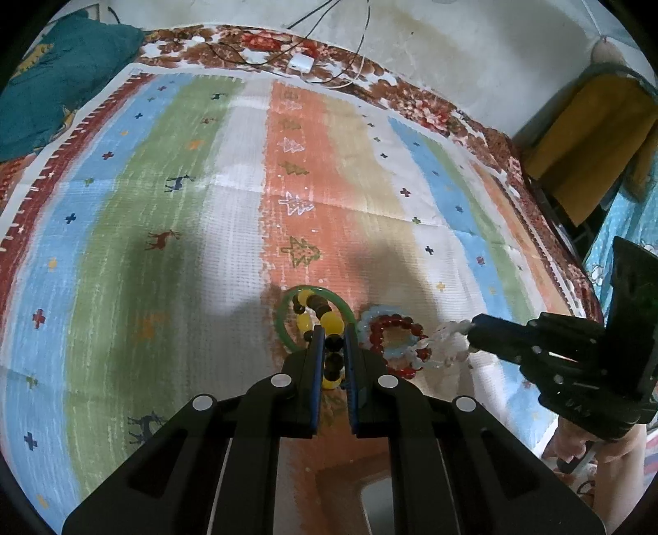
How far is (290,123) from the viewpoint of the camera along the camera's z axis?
38.7 cm

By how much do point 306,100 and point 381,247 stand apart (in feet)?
1.286

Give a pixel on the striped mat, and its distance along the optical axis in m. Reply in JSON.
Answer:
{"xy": [206, 206], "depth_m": 0.236}

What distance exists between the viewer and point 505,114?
0.888 meters

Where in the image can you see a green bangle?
(288, 329)

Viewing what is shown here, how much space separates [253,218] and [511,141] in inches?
53.07

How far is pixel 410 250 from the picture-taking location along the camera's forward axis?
332mm

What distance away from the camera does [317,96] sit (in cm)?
49.0

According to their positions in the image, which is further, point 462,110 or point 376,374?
point 462,110

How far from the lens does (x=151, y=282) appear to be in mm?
176

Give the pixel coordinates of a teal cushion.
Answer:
[54, 82]

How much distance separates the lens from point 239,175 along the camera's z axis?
0.276 meters

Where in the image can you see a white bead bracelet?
[446, 336]

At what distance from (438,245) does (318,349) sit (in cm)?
32.3

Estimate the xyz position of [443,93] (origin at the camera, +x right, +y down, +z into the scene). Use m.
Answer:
(0.484, -0.787, 0.831)

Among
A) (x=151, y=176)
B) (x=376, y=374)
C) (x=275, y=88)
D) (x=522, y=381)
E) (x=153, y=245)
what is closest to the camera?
(x=376, y=374)

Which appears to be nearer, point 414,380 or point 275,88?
point 414,380

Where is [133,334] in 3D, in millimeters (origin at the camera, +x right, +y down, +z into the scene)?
(-157, 49, 148)

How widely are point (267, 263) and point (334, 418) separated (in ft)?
0.503

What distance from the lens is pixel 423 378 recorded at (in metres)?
0.239

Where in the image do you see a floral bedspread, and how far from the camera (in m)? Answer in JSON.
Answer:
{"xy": [411, 95], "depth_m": 0.736}

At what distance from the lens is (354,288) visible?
0.262 m
